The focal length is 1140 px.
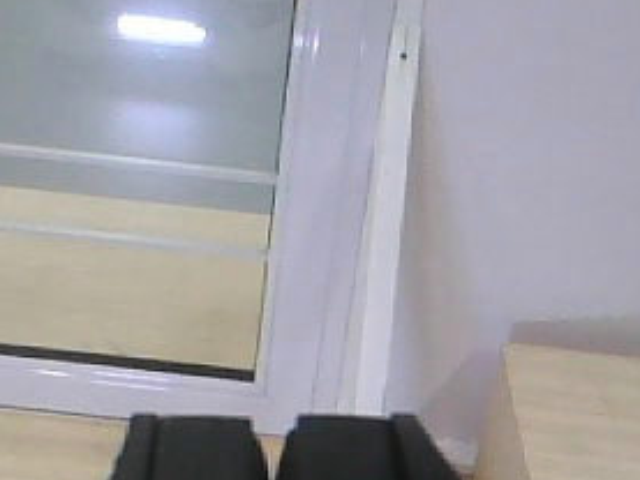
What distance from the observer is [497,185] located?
1.32 metres

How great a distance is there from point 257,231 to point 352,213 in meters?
0.12

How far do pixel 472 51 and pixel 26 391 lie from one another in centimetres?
71.5

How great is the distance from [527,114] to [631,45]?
0.13 meters

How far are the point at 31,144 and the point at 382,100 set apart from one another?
0.41 metres

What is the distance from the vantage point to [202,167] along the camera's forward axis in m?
1.33

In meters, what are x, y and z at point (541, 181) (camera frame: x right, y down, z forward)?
(0.253, -0.068, 1.322)

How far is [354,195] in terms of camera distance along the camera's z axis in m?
1.33

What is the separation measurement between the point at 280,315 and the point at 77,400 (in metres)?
0.30

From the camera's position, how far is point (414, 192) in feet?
4.36

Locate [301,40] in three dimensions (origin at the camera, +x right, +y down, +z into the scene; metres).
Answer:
(-0.021, -0.219, 1.241)

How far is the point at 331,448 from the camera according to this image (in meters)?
0.11

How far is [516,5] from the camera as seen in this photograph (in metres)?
1.23

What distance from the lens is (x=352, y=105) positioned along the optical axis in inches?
50.16

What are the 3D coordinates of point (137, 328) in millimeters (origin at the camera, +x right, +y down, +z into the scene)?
(-235, 114, 1458)

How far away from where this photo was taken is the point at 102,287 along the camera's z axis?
1426 mm

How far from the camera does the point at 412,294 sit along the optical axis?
4.573ft

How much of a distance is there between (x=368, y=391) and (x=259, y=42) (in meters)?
0.40
